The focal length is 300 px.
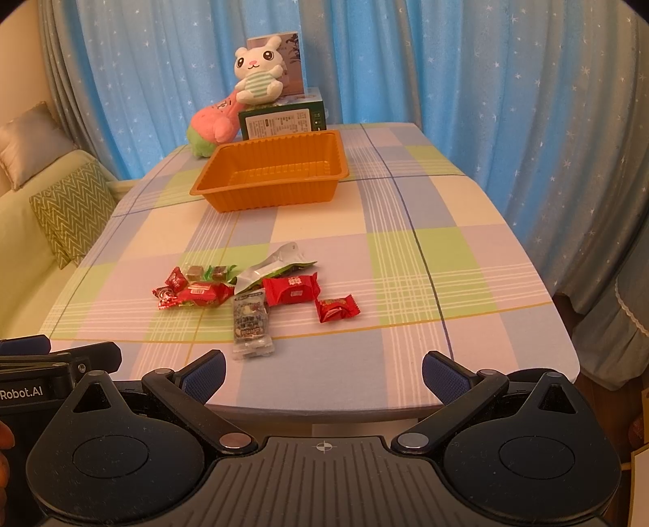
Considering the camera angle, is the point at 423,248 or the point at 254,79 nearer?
the point at 423,248

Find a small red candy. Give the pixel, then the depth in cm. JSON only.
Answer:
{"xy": [337, 308], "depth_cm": 33.5}

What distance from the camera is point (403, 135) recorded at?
2.449ft

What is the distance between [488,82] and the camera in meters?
0.678

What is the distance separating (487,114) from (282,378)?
95.1 cm

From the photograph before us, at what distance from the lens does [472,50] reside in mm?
645

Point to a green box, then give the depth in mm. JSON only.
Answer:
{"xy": [282, 120], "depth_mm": 640}

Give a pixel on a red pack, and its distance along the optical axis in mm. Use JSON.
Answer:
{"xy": [291, 288], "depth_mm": 346}

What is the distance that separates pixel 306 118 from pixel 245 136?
154mm

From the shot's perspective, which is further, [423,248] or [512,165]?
[512,165]

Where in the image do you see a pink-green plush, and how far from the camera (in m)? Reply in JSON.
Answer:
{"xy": [211, 126], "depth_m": 0.685}

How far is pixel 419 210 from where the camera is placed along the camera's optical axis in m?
0.483

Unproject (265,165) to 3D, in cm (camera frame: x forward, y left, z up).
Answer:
(63.1, 12.8, 25.5)

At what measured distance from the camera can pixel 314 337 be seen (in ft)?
1.073

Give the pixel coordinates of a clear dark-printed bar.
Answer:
[250,320]

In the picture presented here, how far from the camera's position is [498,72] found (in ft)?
2.100

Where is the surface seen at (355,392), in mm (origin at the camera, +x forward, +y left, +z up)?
(278, -31, -108)

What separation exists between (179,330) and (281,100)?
60.5 cm

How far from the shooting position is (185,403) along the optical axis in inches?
2.77

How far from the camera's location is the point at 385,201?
1.681ft

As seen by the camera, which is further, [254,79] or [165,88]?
[165,88]

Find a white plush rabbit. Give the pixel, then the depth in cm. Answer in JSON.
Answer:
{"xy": [258, 71], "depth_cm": 58.6}

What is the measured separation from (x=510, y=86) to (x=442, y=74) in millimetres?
227
